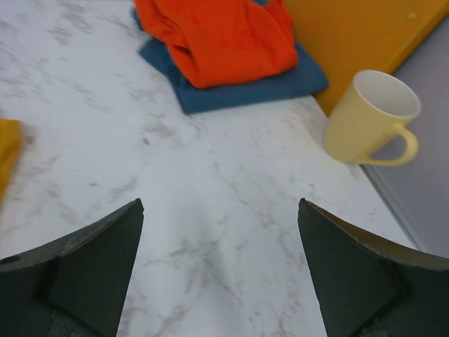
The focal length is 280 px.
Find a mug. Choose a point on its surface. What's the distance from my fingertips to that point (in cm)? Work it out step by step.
Where the fingertips would meet: at (219, 207), depth ~ 14.9 cm
Mug: at (368, 116), depth ~ 30.4 cm
Forward = object depth - fingertip depth = 30.4 - 14.9 = 15.5 cm
Right of the fingertips ~ 16.4 cm
Down from the fingertips ~ -8.0 cm
Straight-line distance = sqrt(forward**2 + right**2 + down**2) = sqrt(15.5**2 + 16.4**2 + (-8.0)**2) = 23.9 cm
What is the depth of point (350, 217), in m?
0.332
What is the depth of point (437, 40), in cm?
33.3
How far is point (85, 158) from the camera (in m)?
0.312
